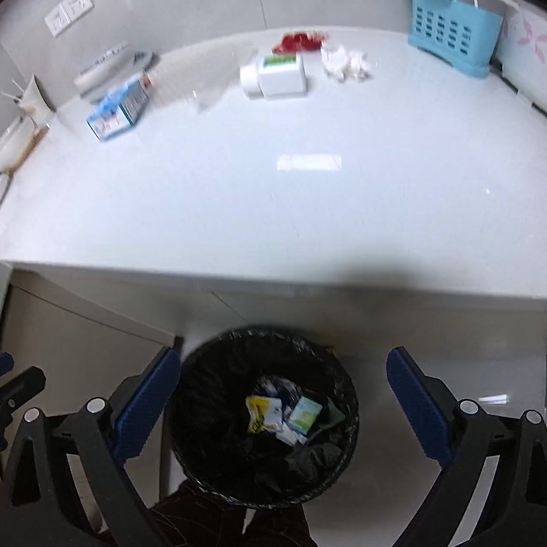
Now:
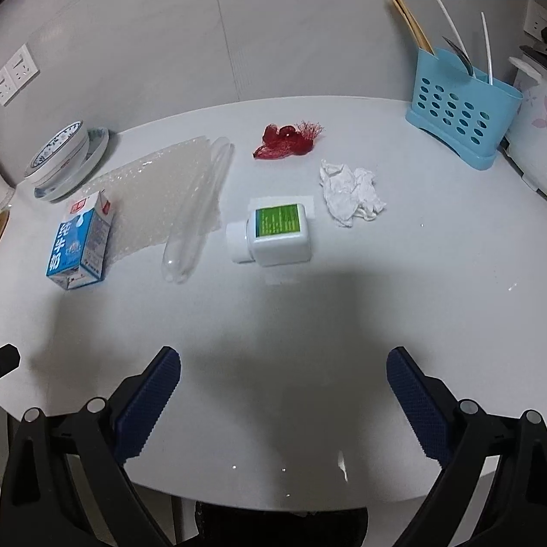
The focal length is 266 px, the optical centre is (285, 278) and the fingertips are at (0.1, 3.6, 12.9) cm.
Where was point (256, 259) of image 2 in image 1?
[263, 90]
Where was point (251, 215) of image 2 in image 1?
[260, 60]
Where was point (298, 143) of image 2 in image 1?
[309, 44]
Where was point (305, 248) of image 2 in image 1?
[300, 78]
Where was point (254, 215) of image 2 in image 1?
[264, 60]
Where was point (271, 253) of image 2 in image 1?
[274, 81]
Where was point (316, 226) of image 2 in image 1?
[314, 79]
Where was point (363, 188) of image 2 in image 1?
[354, 60]
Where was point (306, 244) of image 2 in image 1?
[300, 73]
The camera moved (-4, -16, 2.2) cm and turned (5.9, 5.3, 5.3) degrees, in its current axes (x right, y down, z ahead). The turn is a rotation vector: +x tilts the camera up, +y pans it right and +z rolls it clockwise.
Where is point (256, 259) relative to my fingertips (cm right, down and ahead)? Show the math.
In image 1: (263, 90)
Lens distortion: too large to triangulate
Depth ≈ 22.8 cm
Right of the camera = (x − centre x) × depth / focal length = (256 − 285) × 22.8 / 266 = -2.5 cm
Down from the camera = (y − centre y) × depth / focal length = (259 − 278) × 22.8 / 266 = -1.6 cm
Offset = (right, down, depth) − fingertips = (-2.5, -1.6, 22.8) − (0.1, 3.6, 12.9) = (-2.6, -5.2, 9.9) cm
Would the fingertips close on that exact spot? no
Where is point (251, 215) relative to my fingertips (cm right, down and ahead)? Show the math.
In image 1: (260, 60)
Lens distortion: too large to triangulate
Depth ≈ 21.9 cm
Right of the camera ≈ -2.9 cm
Down from the camera ≈ -5.3 cm
Offset = (right, down, depth) − fingertips = (-2.9, -5.3, 21.9) − (0.1, 3.6, 12.9) = (-3.0, -8.9, 9.0) cm
Would the fingertips close on that exact spot? no
